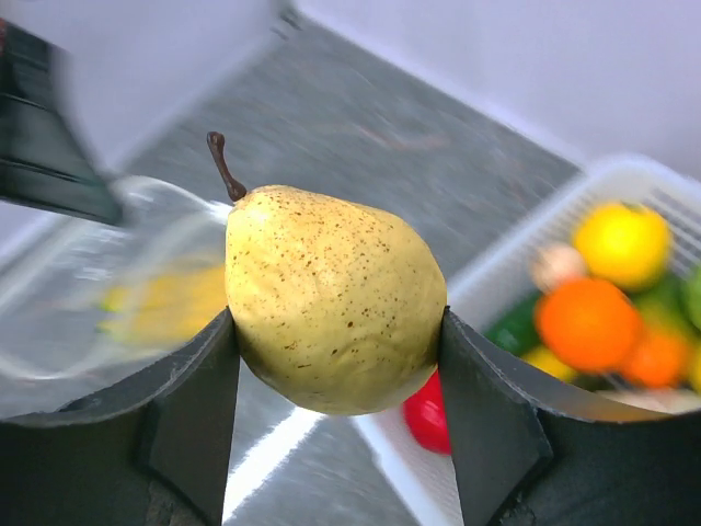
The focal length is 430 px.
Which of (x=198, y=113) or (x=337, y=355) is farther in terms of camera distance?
(x=198, y=113)

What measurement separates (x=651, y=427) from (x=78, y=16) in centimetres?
71.9

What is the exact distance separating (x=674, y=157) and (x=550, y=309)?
23.7cm

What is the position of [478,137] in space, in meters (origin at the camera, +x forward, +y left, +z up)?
(0.549, -0.167, 0.162)

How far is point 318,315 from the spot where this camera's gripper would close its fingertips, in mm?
34

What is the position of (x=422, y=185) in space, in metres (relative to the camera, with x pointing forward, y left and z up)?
(0.532, -0.091, 0.097)

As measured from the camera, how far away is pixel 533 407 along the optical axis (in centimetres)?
7.1

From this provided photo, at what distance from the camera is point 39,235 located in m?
0.60

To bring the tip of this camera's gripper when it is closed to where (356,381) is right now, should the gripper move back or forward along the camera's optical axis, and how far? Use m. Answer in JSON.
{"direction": "back", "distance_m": 0.026}

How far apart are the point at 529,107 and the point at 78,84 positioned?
24.08 inches

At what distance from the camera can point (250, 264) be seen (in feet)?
0.40

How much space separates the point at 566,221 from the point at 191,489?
1.276 feet

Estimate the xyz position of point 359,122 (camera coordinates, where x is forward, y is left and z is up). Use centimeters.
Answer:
(59.2, -1.6, 19.6)

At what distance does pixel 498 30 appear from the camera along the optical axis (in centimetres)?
47.6

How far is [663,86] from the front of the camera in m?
0.39

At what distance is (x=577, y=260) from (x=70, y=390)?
21.83 inches

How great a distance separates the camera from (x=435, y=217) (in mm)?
510

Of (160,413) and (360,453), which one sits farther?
(360,453)

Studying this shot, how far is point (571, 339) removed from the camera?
33.1cm

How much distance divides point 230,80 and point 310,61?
13.0 centimetres

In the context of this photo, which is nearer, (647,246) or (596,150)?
(647,246)

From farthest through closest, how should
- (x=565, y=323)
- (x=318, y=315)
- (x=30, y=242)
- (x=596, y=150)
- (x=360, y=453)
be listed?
(x=30, y=242) → (x=596, y=150) → (x=360, y=453) → (x=565, y=323) → (x=318, y=315)

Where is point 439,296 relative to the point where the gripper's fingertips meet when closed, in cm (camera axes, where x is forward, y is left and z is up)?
(-1.3, -3.1, 1.0)

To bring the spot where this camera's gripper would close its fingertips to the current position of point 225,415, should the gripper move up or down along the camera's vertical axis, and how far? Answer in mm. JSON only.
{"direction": "down", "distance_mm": 20}

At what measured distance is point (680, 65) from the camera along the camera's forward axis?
0.37m

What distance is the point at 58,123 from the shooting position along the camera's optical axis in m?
0.26

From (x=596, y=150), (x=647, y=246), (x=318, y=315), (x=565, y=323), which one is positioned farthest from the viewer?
(x=596, y=150)
